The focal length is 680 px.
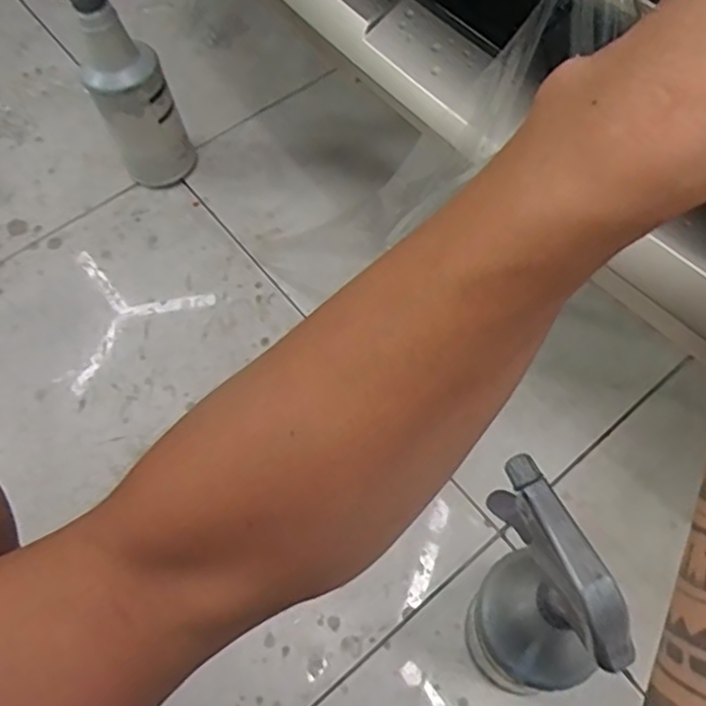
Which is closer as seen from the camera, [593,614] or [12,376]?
[593,614]

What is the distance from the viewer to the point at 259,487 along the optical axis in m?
0.211

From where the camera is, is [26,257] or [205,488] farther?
[26,257]

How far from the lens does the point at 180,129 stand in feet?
2.755

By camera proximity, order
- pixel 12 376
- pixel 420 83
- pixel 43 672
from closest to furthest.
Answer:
1. pixel 43 672
2. pixel 420 83
3. pixel 12 376

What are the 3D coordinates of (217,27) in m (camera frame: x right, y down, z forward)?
(-0.208, -0.502, 1.045)

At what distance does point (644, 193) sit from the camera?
0.480 feet

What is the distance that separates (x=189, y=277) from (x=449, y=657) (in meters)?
0.496

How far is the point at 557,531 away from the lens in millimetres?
347

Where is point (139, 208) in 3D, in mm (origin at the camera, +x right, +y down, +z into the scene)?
(-265, -181, 867)

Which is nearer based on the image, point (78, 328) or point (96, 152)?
point (78, 328)

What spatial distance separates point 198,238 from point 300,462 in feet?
2.206

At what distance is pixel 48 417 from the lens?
76.4cm

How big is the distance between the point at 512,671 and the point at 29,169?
2.753 feet

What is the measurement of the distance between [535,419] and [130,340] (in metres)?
0.458

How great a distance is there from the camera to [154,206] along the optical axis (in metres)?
0.872

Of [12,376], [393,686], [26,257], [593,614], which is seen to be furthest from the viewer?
[26,257]

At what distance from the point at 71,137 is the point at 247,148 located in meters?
0.288

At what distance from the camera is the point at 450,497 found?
0.647 metres

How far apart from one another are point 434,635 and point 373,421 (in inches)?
18.90

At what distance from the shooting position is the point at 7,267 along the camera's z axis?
860 millimetres

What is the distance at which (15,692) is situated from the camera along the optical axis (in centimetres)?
20.0

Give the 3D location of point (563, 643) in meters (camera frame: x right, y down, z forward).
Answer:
(0.132, 0.181, 0.429)
